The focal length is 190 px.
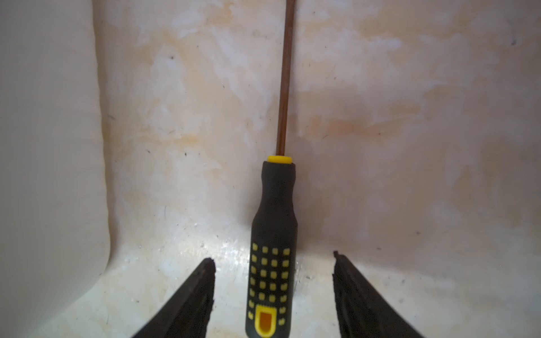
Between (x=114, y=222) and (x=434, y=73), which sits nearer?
(x=434, y=73)

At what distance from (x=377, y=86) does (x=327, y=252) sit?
0.296 ft

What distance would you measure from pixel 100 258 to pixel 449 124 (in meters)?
0.22

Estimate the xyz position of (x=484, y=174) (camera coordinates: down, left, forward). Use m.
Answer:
(0.003, -0.109, 0.096)

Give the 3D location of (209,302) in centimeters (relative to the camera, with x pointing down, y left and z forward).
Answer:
(6.2, 2.9, 9.2)

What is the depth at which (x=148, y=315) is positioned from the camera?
5.39 inches

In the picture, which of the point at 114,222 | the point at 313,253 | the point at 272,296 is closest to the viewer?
the point at 272,296

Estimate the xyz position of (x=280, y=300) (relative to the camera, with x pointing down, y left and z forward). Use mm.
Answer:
(60, -5, 92)

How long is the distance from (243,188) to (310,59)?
7.9cm

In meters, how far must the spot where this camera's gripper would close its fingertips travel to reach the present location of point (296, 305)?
0.04

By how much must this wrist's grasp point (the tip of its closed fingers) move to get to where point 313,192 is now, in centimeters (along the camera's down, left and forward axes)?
(-3.7, -2.5, 1.5)

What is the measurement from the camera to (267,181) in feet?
0.32

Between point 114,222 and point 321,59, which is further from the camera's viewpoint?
point 114,222

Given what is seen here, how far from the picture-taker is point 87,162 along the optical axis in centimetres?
11.3

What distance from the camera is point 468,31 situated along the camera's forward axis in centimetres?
9.2

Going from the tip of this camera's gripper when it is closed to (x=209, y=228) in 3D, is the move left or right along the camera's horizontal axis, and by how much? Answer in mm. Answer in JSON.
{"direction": "left", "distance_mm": 39}

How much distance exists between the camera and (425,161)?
0.326 feet

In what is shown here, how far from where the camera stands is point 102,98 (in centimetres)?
12.6

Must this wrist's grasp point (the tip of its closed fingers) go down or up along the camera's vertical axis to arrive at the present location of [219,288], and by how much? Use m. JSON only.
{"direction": "down", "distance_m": 0.024}

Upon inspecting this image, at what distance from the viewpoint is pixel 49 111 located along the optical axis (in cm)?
9.2

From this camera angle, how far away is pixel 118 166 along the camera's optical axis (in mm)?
129

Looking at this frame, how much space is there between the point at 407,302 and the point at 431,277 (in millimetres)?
19

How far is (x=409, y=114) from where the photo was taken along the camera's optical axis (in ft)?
0.32

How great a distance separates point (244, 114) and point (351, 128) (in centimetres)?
6.1

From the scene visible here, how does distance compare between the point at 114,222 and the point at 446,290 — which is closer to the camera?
the point at 446,290

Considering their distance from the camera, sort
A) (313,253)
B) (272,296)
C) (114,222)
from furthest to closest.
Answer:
(114,222), (313,253), (272,296)
